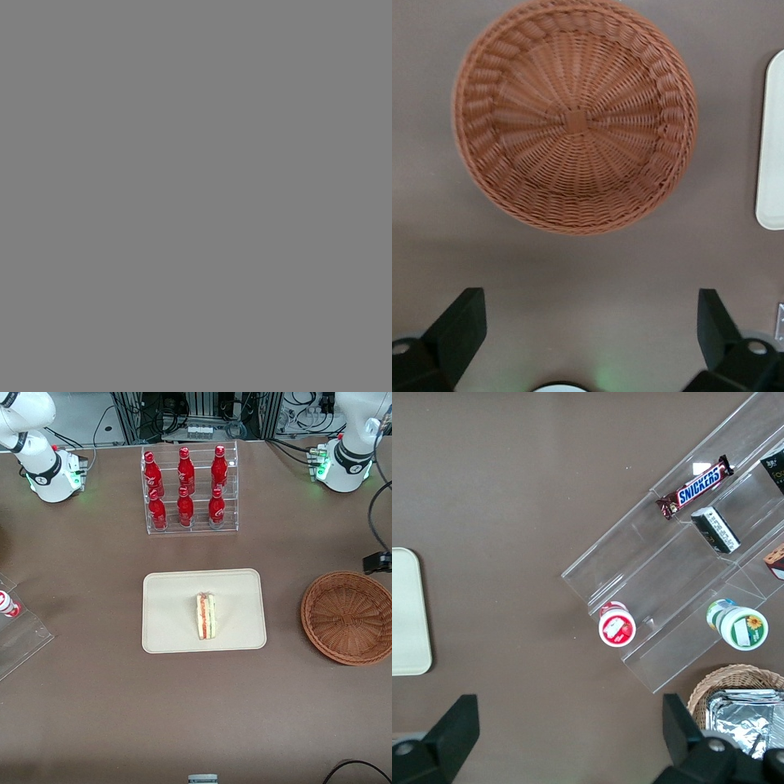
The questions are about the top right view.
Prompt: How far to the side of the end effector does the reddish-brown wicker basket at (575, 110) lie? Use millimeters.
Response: Left by 46mm.

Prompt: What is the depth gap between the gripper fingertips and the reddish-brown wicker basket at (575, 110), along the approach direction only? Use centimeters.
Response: 32.8cm.

